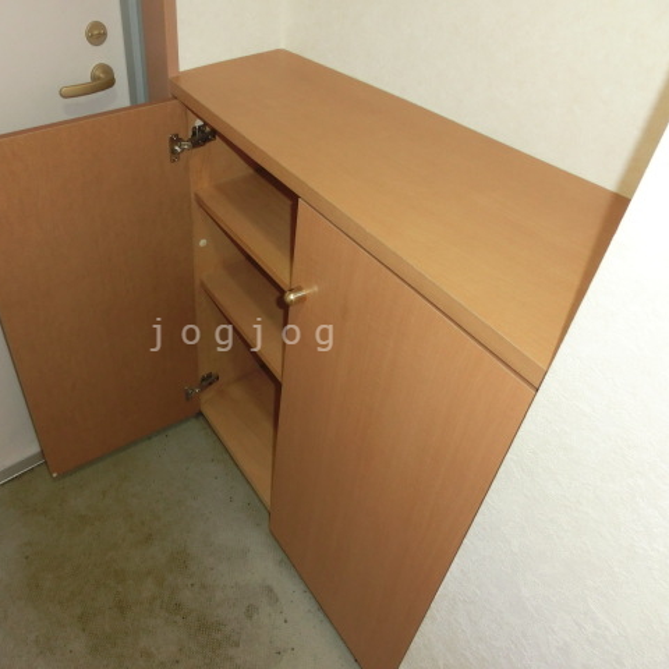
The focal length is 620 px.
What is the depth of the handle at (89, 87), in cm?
120.1
